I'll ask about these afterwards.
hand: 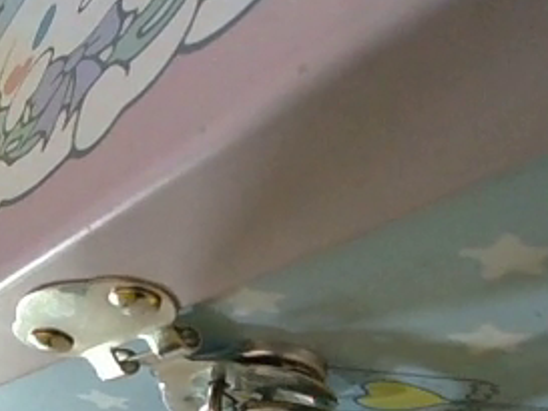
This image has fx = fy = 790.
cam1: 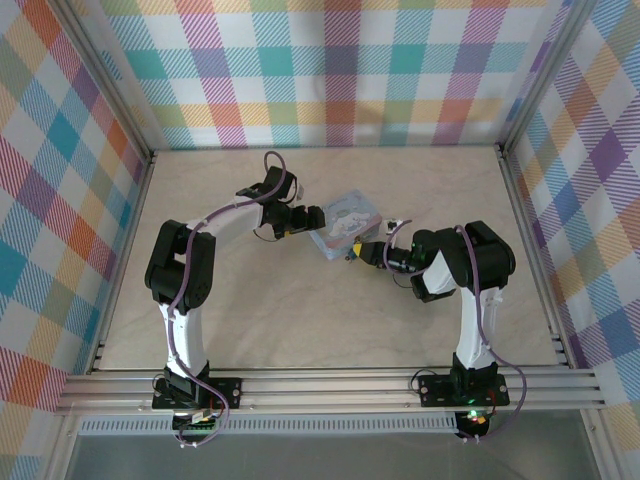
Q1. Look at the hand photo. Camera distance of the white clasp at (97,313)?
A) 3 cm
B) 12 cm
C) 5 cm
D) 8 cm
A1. D

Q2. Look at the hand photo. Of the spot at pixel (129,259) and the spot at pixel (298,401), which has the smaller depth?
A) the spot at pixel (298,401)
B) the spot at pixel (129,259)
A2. B

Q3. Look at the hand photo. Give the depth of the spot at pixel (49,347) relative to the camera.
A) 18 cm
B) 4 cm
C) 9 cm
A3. C

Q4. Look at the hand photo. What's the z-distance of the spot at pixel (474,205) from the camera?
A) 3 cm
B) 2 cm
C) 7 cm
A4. C

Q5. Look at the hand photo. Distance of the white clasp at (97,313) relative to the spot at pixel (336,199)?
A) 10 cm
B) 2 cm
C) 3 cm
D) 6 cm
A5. C

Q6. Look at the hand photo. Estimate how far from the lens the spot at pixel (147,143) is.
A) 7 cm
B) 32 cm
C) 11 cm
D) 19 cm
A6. A

